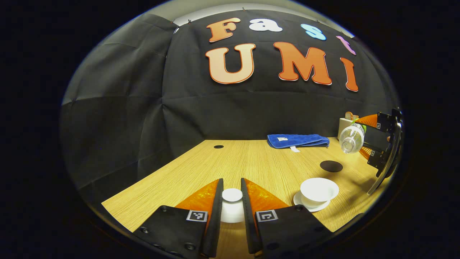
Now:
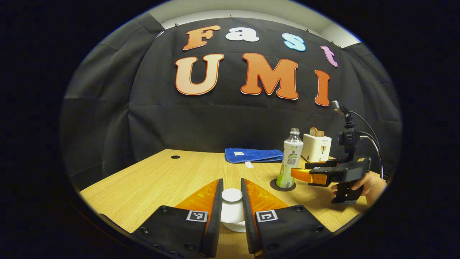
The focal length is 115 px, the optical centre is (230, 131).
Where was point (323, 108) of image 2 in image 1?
[354, 93]
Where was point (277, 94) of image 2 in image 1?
[313, 80]
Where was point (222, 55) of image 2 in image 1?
[254, 44]
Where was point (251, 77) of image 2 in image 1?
[287, 64]
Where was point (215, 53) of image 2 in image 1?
[245, 43]
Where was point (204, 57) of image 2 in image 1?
[235, 47]
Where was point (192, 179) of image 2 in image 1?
[246, 166]
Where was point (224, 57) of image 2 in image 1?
[255, 46]
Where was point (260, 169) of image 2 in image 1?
[306, 153]
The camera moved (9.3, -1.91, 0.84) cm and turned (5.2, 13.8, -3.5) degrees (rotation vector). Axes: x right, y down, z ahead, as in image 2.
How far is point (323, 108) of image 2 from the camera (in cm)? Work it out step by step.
Same point in image 1: (354, 93)
Lens distortion: too large to triangulate
Estimated depth ≈ 53.3 cm
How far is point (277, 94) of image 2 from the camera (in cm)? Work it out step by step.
Same point in image 1: (313, 80)
Lens distortion: too large to triangulate
Estimated depth ≈ 59.4 cm
